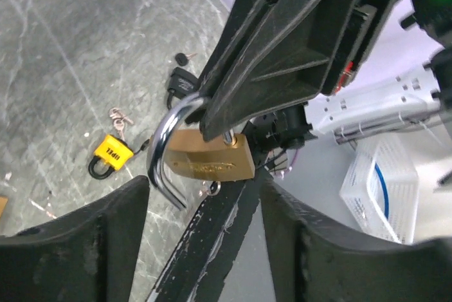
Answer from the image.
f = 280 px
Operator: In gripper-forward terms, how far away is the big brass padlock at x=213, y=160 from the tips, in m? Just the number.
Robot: 0.031
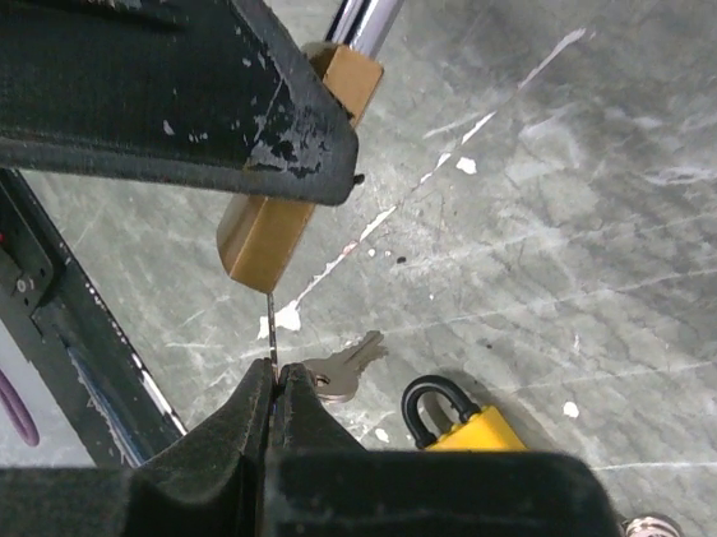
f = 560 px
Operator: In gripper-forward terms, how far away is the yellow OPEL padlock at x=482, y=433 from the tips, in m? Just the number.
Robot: 0.028
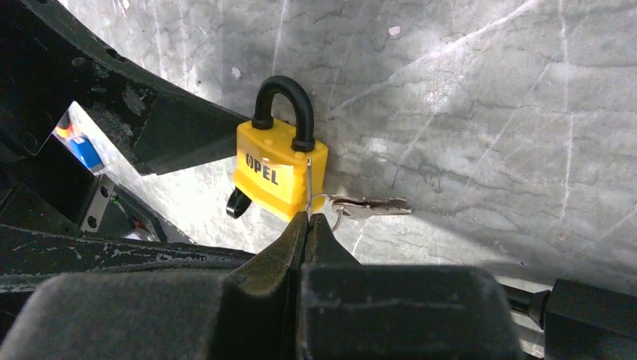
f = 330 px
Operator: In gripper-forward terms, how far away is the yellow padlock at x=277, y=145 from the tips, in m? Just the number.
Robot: 0.026
